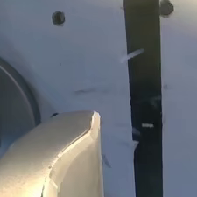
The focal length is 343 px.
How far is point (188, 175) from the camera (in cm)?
23.9
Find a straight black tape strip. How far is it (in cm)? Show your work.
Position in the image: (144, 95)
Endpoints: (131, 101), (161, 100)
Size in pixels = √((161 - 131)² + (101 - 100)²) = 30 px
Physical size ≈ 2.0 cm
Distance = focal length · physical size / size in pixels = 343 · 2.0 / 30 = 22.9 cm
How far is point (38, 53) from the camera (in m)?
0.22
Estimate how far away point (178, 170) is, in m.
0.24
